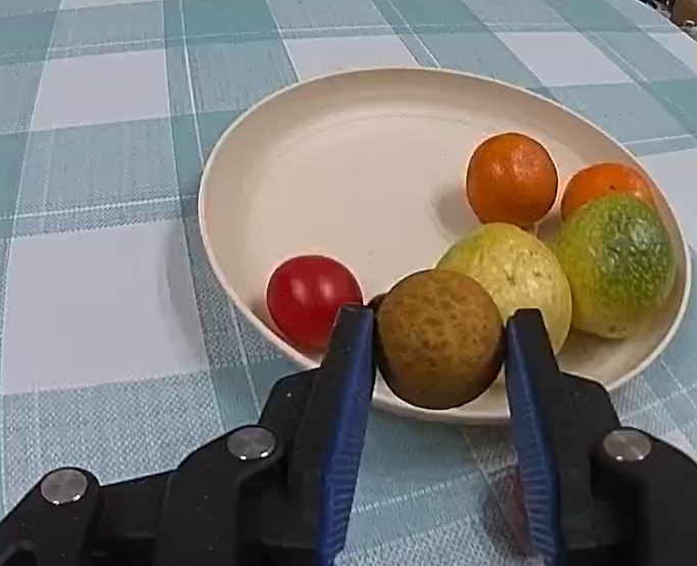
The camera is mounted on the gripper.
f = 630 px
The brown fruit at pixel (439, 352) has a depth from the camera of 11.6 centimeters.
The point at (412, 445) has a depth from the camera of 19.8 centimeters.
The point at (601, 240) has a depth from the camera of 19.8 centimeters.
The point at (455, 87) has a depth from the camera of 30.3 centimeters.
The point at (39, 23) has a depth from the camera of 35.5 centimeters.
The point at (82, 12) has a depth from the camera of 36.7 centimeters.
